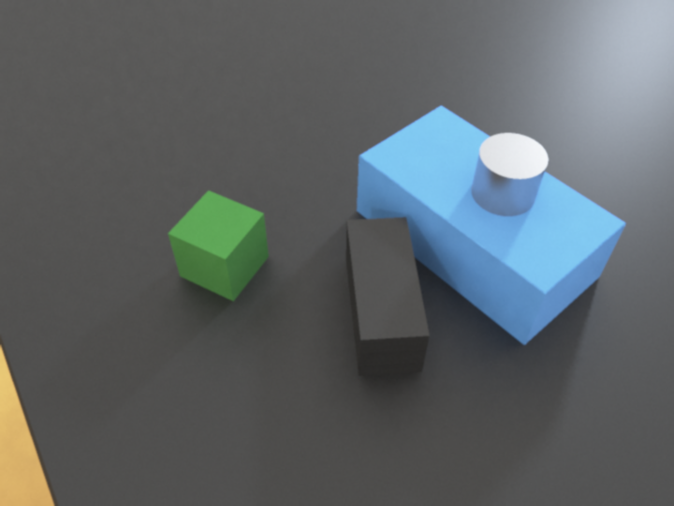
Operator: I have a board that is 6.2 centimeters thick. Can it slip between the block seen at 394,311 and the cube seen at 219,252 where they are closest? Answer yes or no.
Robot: No.
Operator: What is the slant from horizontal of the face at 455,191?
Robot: Around 0°.
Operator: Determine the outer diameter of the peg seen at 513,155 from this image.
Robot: Around 3.3 centimeters.
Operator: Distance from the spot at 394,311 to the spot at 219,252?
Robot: Around 9.2 centimeters.
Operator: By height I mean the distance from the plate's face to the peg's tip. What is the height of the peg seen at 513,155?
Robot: Around 2.6 centimeters.
